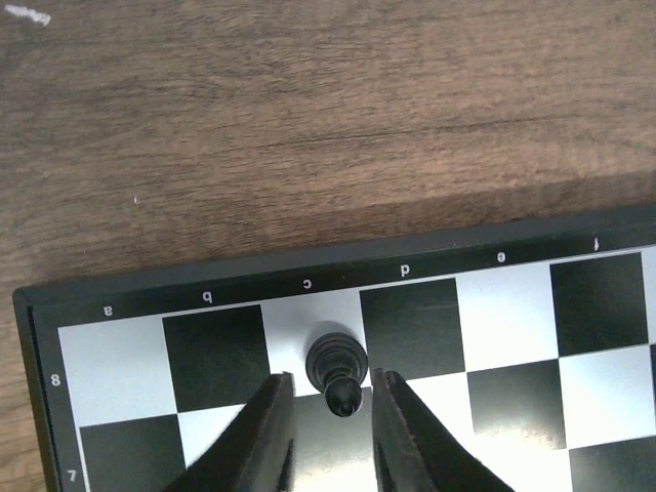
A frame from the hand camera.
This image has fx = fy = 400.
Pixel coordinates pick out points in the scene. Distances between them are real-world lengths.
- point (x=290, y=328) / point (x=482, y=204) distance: 8.2 centimeters.
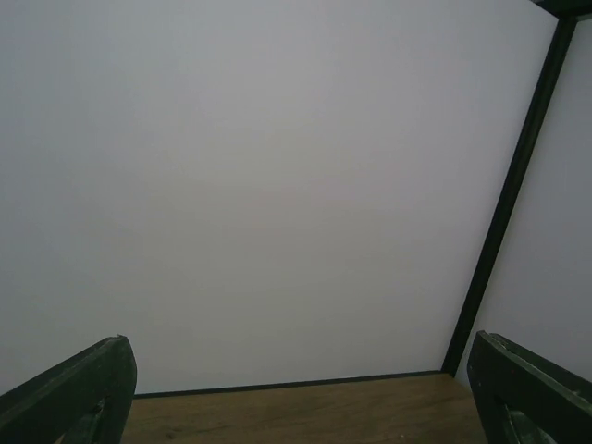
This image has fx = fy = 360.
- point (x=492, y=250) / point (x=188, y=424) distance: 82.1 centimeters.
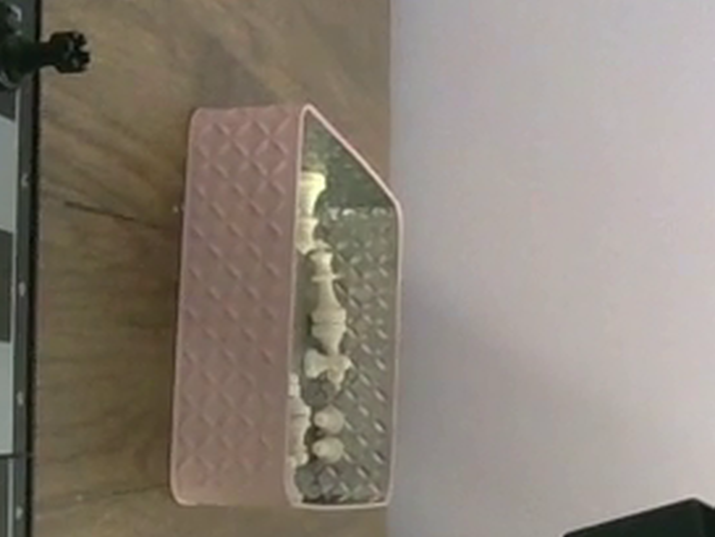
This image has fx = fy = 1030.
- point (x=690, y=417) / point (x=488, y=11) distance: 34.2 centimeters.
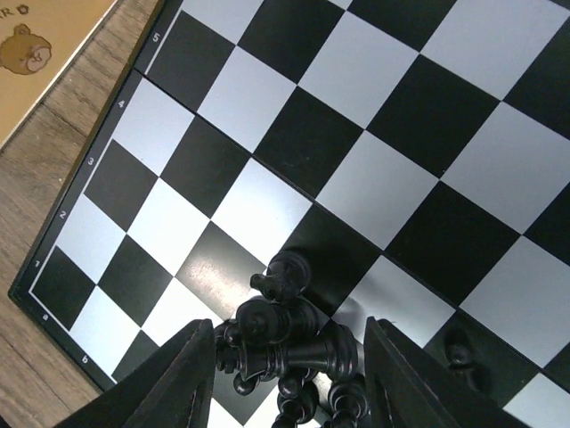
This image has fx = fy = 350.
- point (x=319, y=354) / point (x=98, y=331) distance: 11.5 centimeters.
